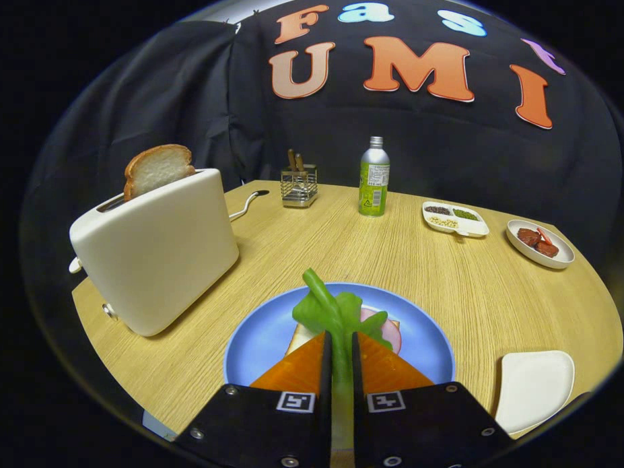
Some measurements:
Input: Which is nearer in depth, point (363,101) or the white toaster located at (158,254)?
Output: white toaster located at (158,254)
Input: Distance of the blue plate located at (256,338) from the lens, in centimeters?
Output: 18.7
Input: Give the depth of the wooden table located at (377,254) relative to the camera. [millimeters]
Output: 362
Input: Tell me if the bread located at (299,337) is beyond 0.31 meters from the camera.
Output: no
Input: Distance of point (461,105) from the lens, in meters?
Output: 0.468
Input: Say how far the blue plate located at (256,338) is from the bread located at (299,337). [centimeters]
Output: 4.5
